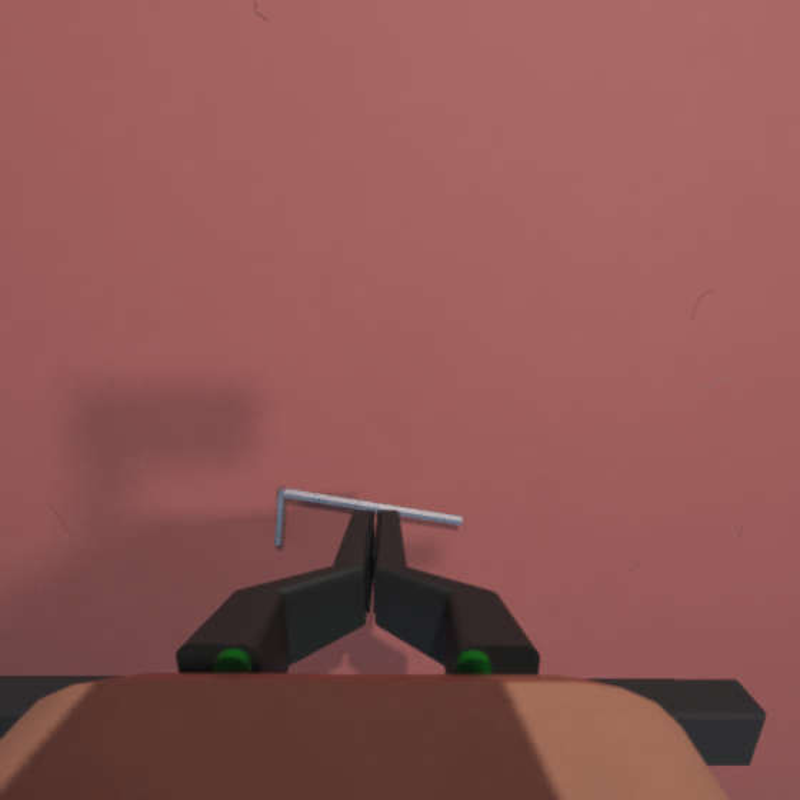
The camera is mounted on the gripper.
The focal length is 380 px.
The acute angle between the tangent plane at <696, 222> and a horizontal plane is 0°.
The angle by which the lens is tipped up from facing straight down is 20°.
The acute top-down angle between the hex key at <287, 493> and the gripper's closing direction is 9°.
